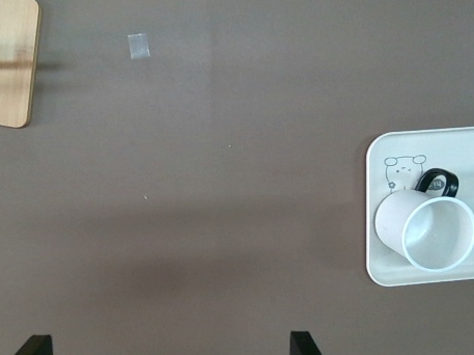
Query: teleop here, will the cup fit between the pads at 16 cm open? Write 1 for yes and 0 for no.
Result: 1
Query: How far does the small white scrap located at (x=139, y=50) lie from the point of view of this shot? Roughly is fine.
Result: Around 51 cm
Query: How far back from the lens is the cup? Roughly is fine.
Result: Around 56 cm
